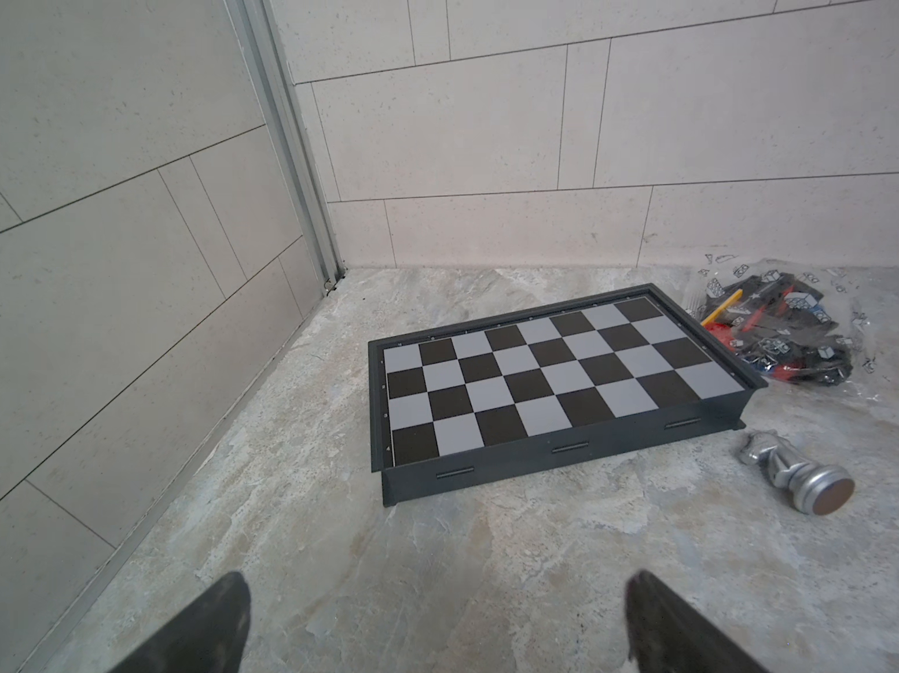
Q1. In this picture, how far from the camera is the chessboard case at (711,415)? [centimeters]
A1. Depth: 25 cm.

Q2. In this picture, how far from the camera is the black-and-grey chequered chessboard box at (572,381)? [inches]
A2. Somewhere near 10 in.

